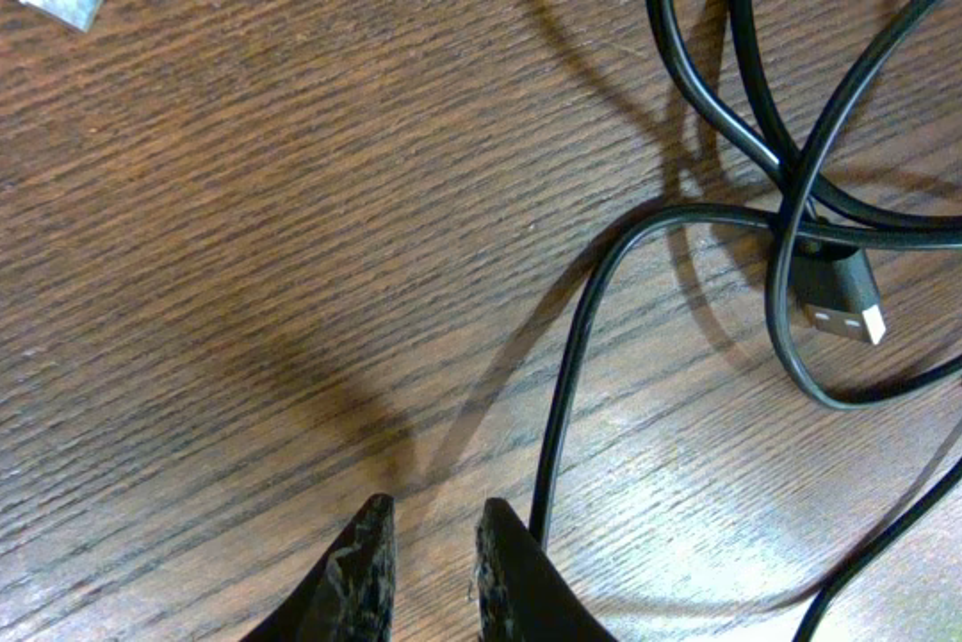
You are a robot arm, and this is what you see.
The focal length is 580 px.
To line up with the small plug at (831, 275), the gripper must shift right.
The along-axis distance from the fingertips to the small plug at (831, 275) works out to 1.4 inches.
